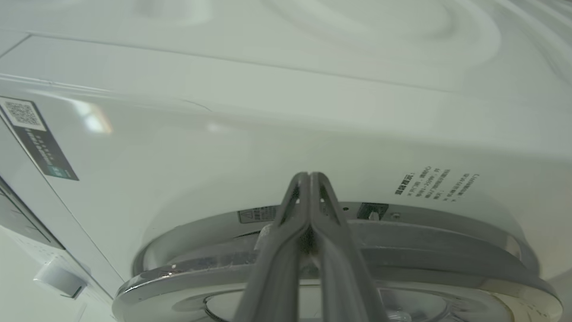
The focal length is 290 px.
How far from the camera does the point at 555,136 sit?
0.485ft

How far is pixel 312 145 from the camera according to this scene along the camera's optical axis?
0.151 metres

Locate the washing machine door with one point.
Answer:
[454, 292]

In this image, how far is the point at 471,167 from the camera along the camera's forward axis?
0.148 m

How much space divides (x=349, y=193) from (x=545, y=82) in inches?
5.94

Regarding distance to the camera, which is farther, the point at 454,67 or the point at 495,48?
the point at 495,48

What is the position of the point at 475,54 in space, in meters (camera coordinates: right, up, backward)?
(0.125, 0.071, -0.184)

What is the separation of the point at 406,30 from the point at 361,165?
0.344 feet

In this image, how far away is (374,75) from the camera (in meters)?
0.156

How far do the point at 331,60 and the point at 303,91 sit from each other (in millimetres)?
32

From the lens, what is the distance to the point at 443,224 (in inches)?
7.35

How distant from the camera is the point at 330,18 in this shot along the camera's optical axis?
0.191 m

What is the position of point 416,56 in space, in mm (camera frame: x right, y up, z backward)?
(79, 64, -172)

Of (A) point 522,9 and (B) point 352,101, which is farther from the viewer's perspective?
(A) point 522,9

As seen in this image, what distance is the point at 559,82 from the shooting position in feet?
0.600

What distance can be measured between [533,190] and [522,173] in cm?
2.0

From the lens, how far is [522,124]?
14.9cm
